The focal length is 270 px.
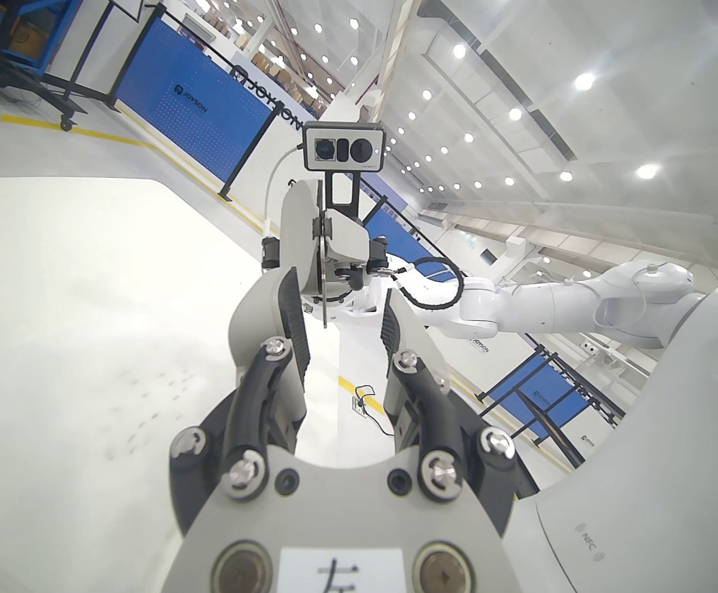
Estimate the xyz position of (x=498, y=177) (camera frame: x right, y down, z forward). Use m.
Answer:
(3.075, -2.443, 5.388)

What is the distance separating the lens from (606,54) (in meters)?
2.224

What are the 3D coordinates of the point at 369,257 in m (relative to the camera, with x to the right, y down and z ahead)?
(0.014, -0.026, 0.179)

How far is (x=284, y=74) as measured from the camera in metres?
5.700

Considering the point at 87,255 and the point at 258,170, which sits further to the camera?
the point at 258,170

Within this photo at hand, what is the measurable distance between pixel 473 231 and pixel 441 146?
6.538ft

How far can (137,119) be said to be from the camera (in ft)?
8.618

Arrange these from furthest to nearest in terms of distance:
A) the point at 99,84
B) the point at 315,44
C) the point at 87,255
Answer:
the point at 315,44
the point at 99,84
the point at 87,255

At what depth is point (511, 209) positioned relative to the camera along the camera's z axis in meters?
5.697

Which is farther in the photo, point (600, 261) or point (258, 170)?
point (600, 261)

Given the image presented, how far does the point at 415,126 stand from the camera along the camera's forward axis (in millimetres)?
5795

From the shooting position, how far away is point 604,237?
4451 mm

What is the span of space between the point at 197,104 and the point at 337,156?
3321 millimetres

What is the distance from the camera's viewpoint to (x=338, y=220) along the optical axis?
0.131 m

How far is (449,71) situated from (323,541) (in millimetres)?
5515

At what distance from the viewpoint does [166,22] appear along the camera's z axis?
2.285m

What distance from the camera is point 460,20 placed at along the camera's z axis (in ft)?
9.982

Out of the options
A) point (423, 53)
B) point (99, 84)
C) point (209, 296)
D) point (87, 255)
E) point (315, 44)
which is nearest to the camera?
point (87, 255)

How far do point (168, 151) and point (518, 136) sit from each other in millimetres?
4966

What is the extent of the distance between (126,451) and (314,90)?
7.419 meters

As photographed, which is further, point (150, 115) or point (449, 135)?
point (449, 135)

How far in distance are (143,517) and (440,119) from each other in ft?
21.013

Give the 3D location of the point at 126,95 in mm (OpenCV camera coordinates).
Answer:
(-2250, -2035, 2492)
